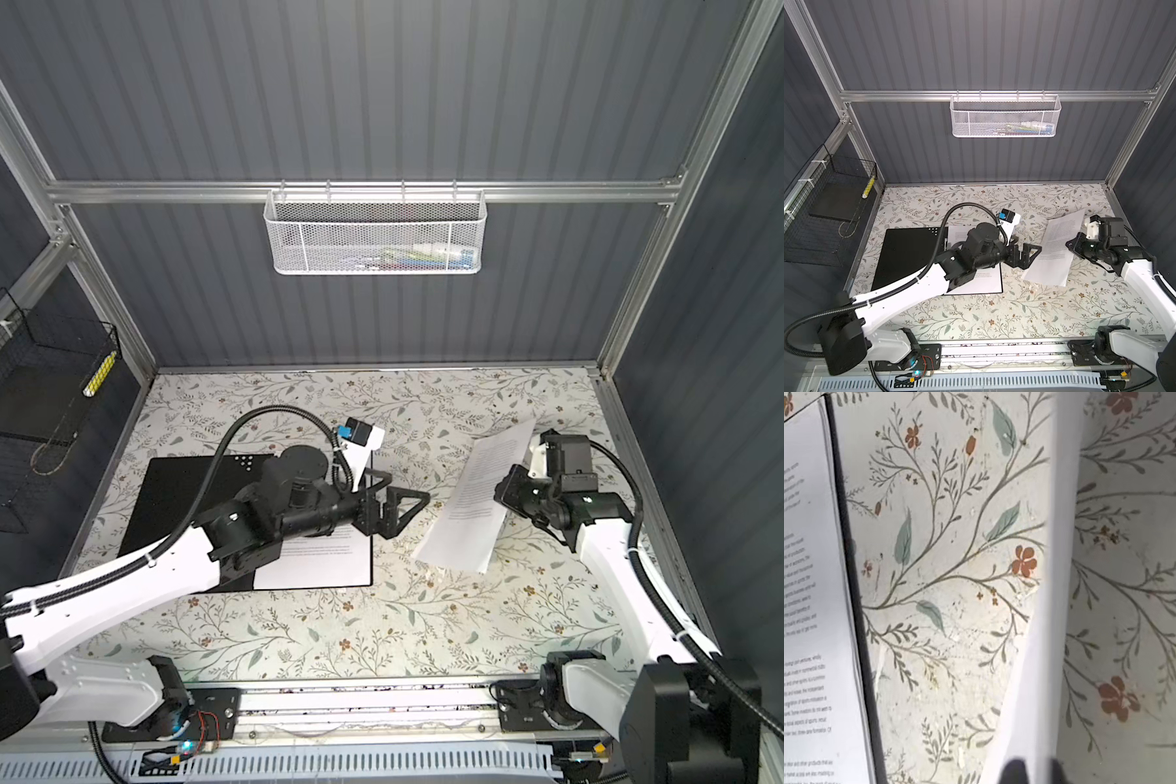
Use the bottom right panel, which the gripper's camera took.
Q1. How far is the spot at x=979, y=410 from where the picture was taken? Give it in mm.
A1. 278 millimeters.

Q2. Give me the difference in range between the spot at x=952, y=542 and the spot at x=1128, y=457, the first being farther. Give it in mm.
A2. 76 millimeters.

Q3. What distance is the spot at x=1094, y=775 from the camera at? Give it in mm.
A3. 255 millimeters.

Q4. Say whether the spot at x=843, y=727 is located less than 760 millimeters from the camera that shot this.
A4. Yes.

